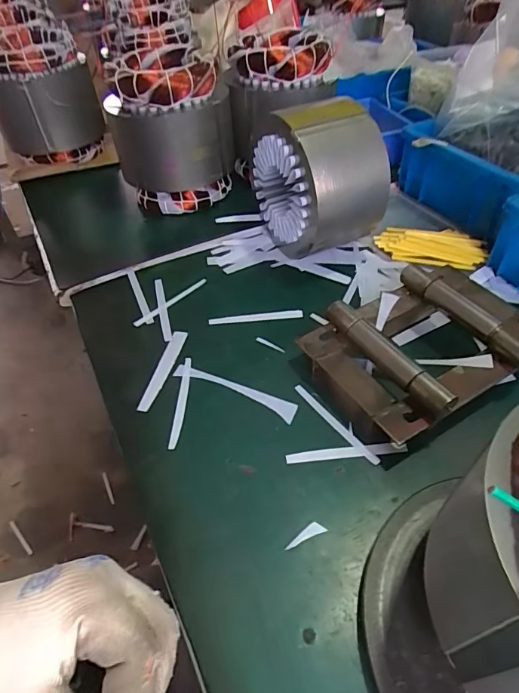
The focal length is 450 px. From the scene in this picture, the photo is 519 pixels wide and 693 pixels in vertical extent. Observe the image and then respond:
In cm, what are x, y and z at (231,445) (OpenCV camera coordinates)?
(-2.3, 8.2, 36.8)

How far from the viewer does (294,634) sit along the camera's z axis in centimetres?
27.8

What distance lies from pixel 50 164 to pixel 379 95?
52.1cm

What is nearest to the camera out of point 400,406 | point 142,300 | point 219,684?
point 219,684

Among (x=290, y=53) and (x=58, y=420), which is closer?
(x=290, y=53)

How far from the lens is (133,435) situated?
0.376m

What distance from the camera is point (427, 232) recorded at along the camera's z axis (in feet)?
1.793

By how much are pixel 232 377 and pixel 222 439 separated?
65 mm

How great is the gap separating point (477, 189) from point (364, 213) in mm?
146

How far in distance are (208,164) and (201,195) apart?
4.4cm

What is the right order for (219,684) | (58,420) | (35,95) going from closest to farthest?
(219,684), (35,95), (58,420)

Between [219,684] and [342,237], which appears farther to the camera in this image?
[342,237]

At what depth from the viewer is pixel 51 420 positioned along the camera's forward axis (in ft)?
4.503

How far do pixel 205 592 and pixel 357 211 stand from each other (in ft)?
1.242

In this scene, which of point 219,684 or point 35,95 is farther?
point 35,95

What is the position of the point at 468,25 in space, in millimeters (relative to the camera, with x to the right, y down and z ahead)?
(365, -561, 779)

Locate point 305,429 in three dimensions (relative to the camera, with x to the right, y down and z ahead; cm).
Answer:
(3.9, 7.0, 37.5)

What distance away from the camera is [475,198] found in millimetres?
522

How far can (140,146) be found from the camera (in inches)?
20.80

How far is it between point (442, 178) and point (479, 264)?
130 millimetres

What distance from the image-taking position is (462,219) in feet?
1.835

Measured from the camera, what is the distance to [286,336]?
446mm

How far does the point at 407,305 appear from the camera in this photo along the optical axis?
1.417ft
